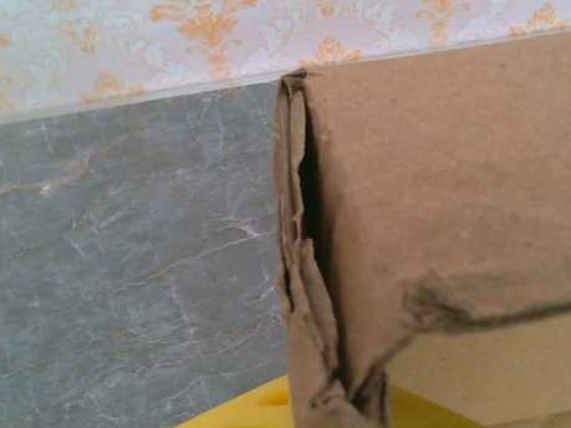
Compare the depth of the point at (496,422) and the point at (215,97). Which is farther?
point at (215,97)
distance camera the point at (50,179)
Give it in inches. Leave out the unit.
10.9
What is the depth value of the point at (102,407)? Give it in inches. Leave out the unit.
8.1
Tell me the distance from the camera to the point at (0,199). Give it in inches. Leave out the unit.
10.7
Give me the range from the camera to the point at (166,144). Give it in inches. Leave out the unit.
11.0
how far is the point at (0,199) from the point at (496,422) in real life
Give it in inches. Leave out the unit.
10.4
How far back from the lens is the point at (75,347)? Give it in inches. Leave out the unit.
8.7
